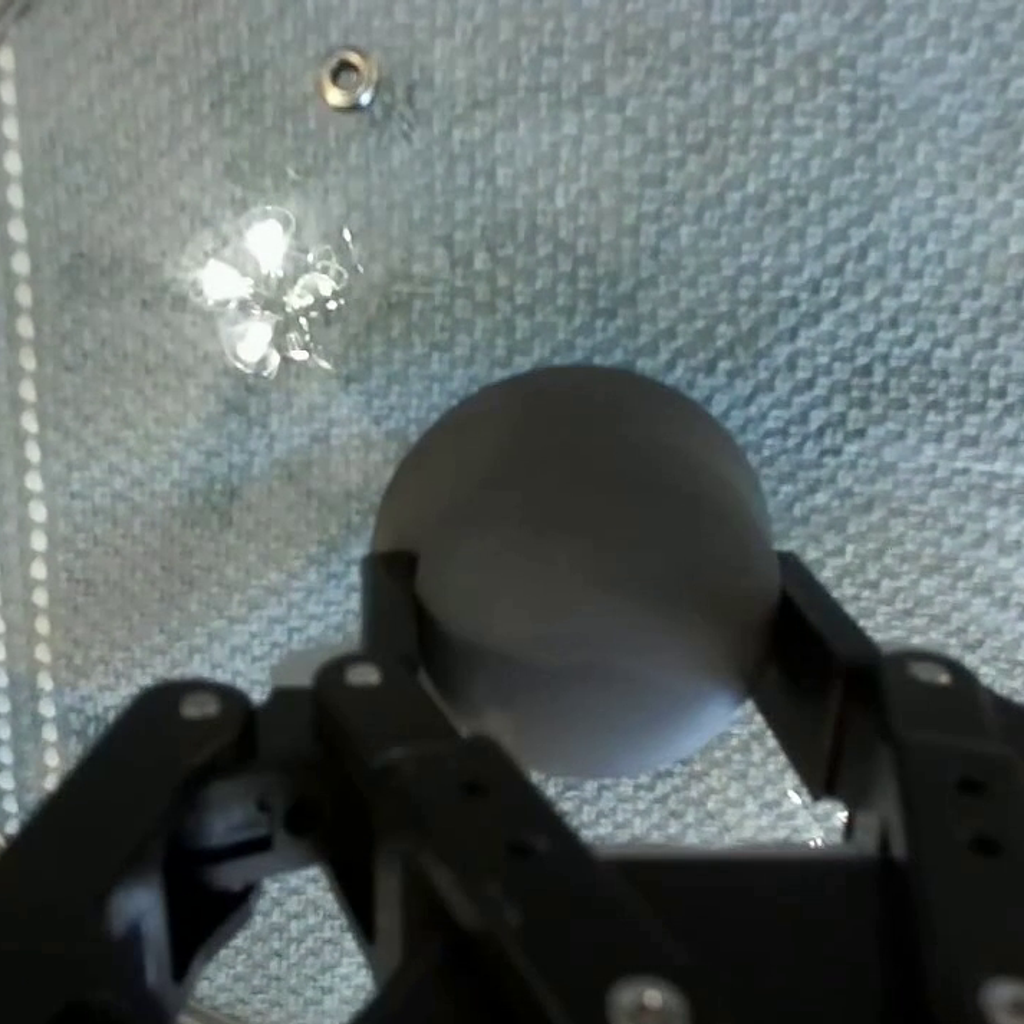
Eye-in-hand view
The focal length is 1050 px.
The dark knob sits 5.8in from the camera.
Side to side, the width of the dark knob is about 2.1in.
